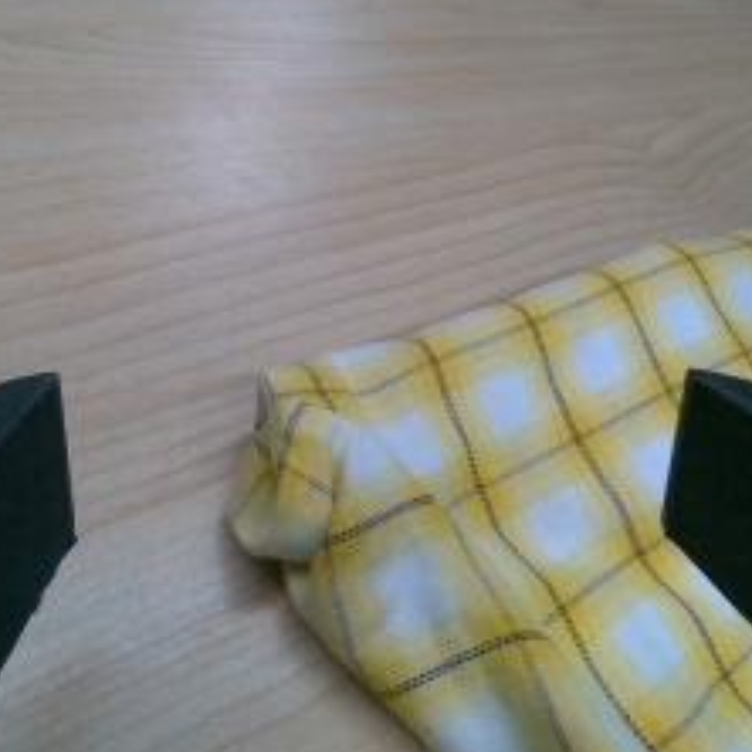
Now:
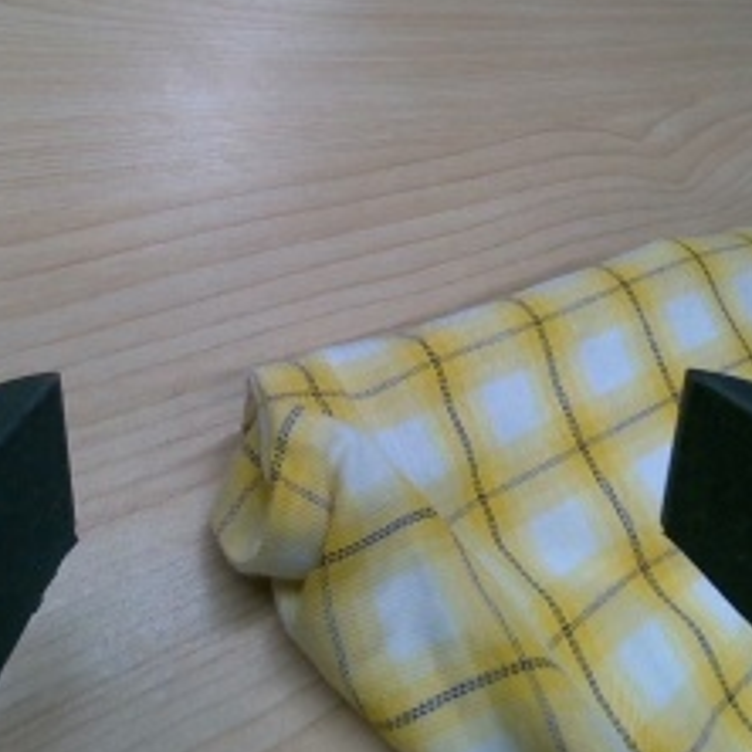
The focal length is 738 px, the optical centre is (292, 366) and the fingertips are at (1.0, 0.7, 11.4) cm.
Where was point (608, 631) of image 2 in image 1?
[603, 611]
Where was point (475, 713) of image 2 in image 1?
[472, 682]
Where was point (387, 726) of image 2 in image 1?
[389, 693]
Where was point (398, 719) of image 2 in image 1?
[398, 687]
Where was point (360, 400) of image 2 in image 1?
[363, 397]
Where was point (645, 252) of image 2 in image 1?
[638, 256]
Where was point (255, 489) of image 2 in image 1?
[266, 480]
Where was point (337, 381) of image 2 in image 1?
[340, 379]
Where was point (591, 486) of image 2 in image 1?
[587, 476]
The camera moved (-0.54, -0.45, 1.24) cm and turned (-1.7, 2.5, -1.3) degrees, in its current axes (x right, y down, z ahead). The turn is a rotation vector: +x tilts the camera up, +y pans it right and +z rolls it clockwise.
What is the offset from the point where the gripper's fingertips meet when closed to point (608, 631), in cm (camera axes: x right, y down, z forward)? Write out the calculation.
In image 1: (603, 611)
Lens distortion: small
With the camera's turn undone = (603, 611) rotated by (1.7, -2.5, 1.3) degrees = (558, 589)
Shift in x = 558 − 608 = -50 px
Pixels from centre = 558 − 292 = 266 px
Depth = (focal length × move right − pixels from centre × move ahead) ÷ shift = (738 × (-0.54) − 266 × 1.24) ÷ (-50) = (-398.52 − 329.84) ÷ (-50) = -728.36 ÷ (-50) = 14.6 cm
Right of the camera = (x − centre x) × depth ÷ focal length = (608 − 292) × 14.6 ÷ 738 = 6.3 cm
Down from the camera = (y − centre y) × depth ÷ focal length = (631 − 366) × 14.6 ÷ 738 = 5.2 cm
From the fingertips = (right, down, depth) − fingertips = (6.3, 5.2, 14.6) − (1.0, 0.7, 11.4) = (5.3, 4.5, 3.2) cm
Is that point where the fingertips would close? no
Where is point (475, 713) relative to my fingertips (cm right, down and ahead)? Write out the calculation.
In image 1: (472, 682)
Lens distortion: small
With the camera's turn undone = (472, 682) rotated by (1.7, -2.5, 1.3) degrees = (429, 657)
Shift in y = 657 − 713 = -56 px
Pixels from centre = 657 − 366 = 291 px
Depth = (focal length × move down − pixels from centre × move ahead) ÷ shift = (738 × (-0.45) − 291 × 1.24) ÷ (-56) = (-332.1 − 360.84) ÷ (-56) = -692.94 ÷ (-56) = 12.4 cm
Right of the camera = (x − centre x) × depth ÷ focal length = (475 − 292) × 12.4 ÷ 738 = 3.1 cm
Down from the camera = (y − centre y) × depth ÷ focal length = (713 − 366) × 12.4 ÷ 738 = 5.8 cm
From the fingertips = (right, down, depth) − fingertips = (3.1, 5.8, 12.4) − (1.0, 0.7, 11.4) = (2.1, 5.1, 1.0) cm
Is that point where the fingertips would close? no
